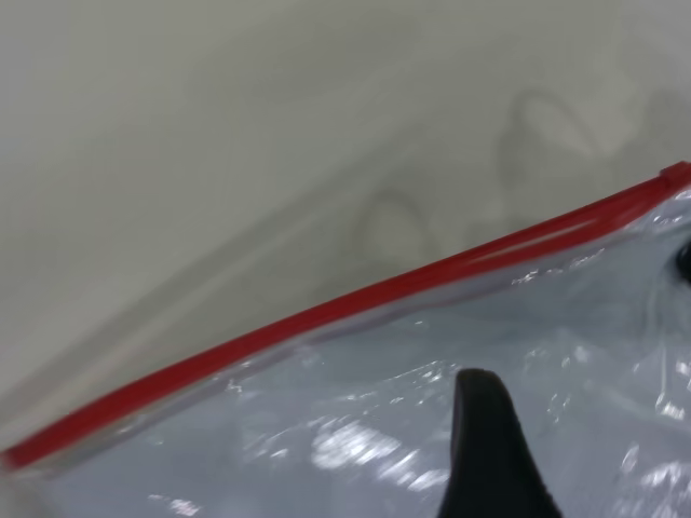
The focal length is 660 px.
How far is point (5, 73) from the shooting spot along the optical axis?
0.297 m
